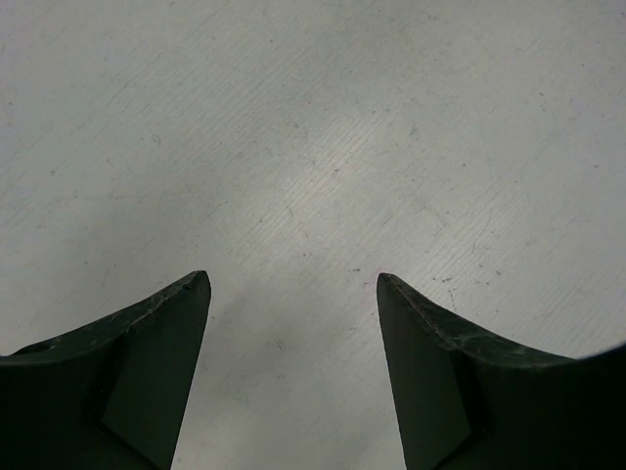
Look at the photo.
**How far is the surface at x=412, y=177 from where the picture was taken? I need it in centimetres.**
24.4 centimetres

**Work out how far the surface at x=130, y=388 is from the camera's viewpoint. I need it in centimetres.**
8.5 centimetres

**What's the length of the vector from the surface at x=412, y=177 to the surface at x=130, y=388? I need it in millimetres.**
205 millimetres

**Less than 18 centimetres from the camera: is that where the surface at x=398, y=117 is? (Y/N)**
N

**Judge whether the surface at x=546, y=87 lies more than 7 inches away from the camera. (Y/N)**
Y

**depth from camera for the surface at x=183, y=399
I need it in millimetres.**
120 millimetres

